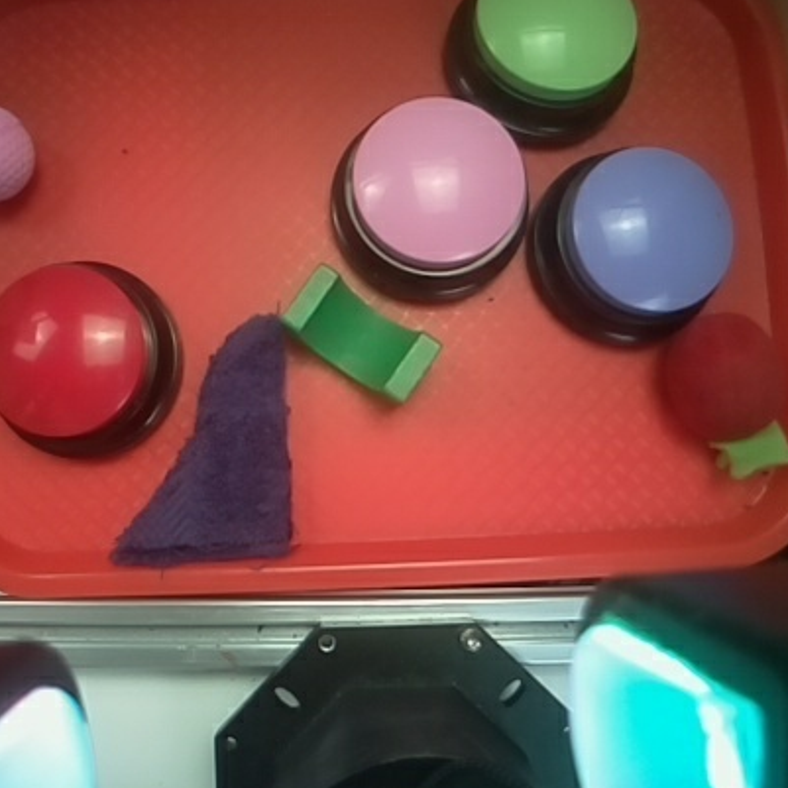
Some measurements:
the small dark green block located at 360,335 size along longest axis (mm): 60
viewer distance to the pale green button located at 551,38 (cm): 27
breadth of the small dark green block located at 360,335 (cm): 3
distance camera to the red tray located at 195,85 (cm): 29
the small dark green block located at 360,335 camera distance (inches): 11
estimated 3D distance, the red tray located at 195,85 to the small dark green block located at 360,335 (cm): 14
